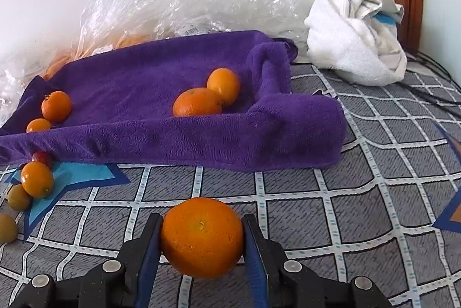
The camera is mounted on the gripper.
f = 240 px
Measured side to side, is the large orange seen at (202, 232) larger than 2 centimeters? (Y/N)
Y.

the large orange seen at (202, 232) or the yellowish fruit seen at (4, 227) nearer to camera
large orange

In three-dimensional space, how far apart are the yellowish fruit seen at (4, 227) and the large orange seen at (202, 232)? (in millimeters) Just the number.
175

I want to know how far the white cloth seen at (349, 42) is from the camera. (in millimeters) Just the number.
198

